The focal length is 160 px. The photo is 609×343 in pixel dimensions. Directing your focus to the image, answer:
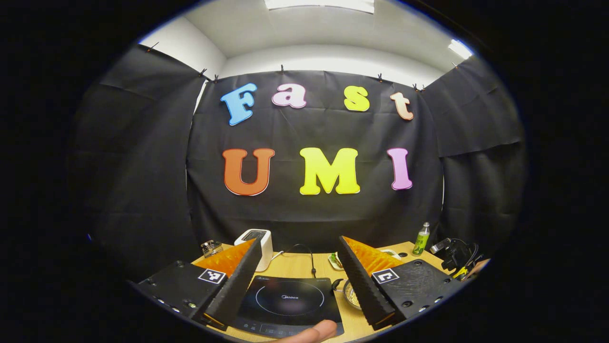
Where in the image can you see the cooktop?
[289,299]

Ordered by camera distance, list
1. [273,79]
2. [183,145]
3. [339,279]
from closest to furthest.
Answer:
[339,279]
[183,145]
[273,79]

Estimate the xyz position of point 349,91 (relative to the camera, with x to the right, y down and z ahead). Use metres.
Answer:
(0.335, -0.670, 0.902)

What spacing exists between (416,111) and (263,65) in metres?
1.75

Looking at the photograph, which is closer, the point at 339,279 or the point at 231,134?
the point at 339,279

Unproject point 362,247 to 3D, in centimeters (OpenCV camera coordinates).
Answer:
(5.4, 7.5, 11.6)

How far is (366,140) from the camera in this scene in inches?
34.20

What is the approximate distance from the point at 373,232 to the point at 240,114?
1160 mm

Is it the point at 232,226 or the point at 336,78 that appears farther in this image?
the point at 336,78

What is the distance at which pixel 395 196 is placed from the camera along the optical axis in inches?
30.90

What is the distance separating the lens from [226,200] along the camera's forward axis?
77.4 cm

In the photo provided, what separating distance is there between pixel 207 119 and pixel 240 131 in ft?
0.96

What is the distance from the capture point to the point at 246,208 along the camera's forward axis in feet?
2.57

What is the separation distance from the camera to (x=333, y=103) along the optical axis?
887mm

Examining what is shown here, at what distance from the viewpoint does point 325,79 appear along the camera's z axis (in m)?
0.92

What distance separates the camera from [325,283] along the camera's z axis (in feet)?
1.22

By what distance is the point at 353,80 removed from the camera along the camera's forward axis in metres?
0.92

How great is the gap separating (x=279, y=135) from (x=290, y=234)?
0.64 m
